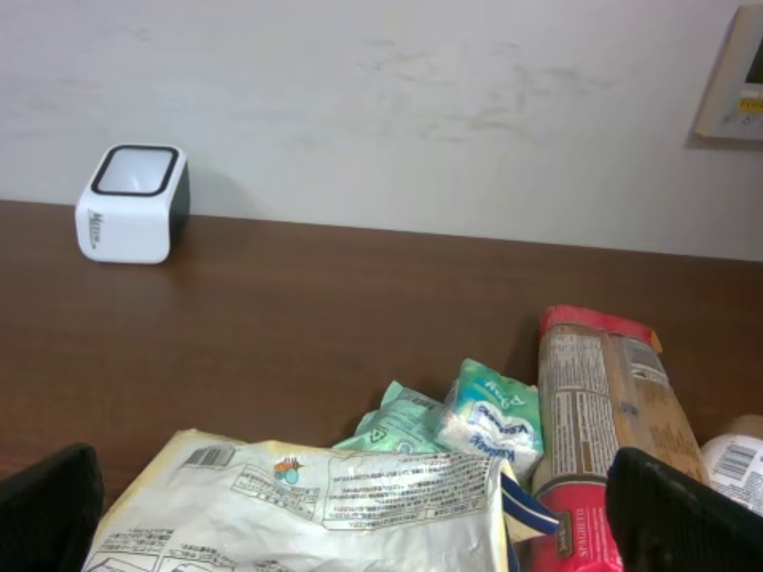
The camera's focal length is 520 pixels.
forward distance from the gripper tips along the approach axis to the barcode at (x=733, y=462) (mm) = 140
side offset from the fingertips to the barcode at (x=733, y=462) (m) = right by 0.205
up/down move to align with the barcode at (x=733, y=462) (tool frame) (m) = down by 0.131
